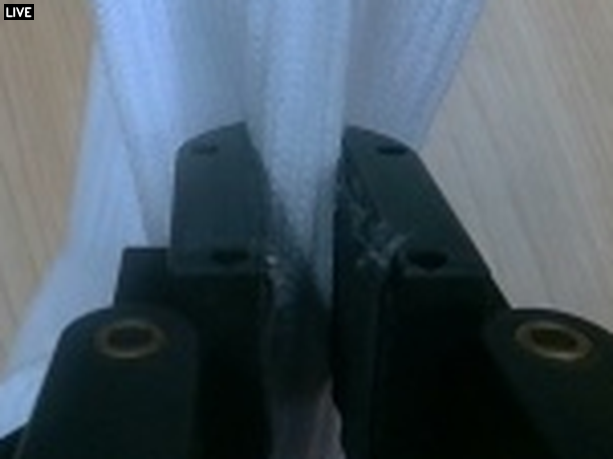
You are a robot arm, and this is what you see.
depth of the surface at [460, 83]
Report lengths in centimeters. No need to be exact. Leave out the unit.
22
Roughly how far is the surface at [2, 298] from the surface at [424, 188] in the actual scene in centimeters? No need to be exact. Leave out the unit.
13
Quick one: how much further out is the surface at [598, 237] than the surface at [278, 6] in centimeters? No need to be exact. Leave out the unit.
12
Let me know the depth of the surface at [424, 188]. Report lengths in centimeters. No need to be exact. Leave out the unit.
9
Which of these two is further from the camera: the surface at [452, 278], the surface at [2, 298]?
surface at [2, 298]
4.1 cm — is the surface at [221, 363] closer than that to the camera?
no
